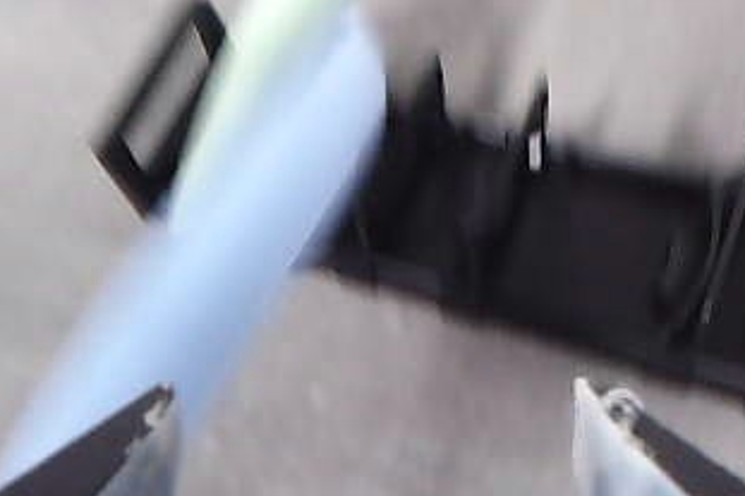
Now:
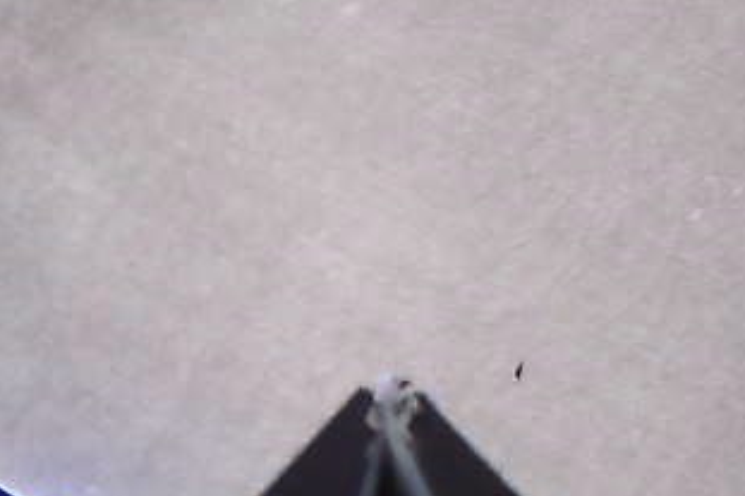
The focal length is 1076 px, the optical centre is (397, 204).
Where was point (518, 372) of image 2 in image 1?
out of view
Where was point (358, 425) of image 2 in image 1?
on the gripper
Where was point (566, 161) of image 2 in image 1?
out of view
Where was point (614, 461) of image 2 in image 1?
out of view
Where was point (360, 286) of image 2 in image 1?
out of view
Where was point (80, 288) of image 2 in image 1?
out of view
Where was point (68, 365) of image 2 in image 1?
out of view
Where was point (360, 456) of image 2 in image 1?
on the gripper
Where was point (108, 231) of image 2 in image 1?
out of view
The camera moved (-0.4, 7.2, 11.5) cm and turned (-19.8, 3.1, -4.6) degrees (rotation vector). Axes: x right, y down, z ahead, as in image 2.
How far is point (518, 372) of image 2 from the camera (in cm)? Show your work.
In image 1: out of view, so can't triangulate
Depth by eye ≈ 39.8 cm
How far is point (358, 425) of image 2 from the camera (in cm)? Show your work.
In image 1: it moves with the camera, so can't triangulate
Depth by eye ≈ 11.5 cm
